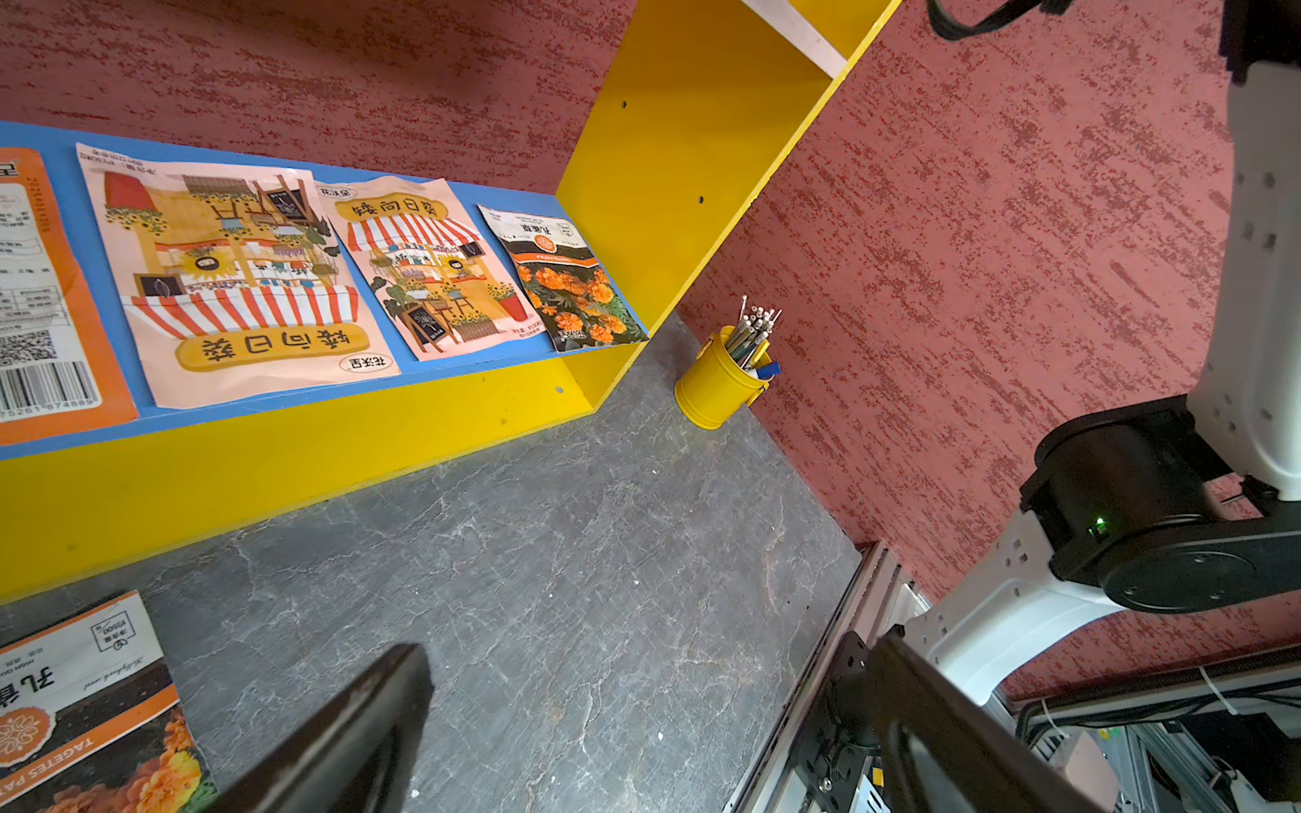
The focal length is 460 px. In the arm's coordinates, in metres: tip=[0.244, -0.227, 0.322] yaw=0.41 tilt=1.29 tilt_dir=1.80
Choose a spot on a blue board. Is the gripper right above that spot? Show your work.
Blue board: pixel (535, 351)
Going straight down, the gripper lands at: (390, 807)
Error right in the picture ≈ -0.004 m
Error up in the picture ≈ 0.264 m
Picture right, in the arm's axes = (cos(yaw), sin(yaw)) = (cos(0.41), sin(0.41)) = (0.917, 0.399)
Picture up, in the arm's axes = (-sin(yaw), cos(yaw)) = (-0.399, 0.917)
Move = error right × picture right + error up × picture up = -0.004 × (0.917, 0.399) + 0.264 × (-0.399, 0.917) = (-0.109, 0.240) m
Target = tip + move = (0.244, -0.227) + (-0.109, 0.240) = (0.135, 0.013) m
Distance to move = √((-0.109)² + 0.240²) = 0.264 m
Lined up (within 0.02 m)? 0.264 ≥ 0.02, so no
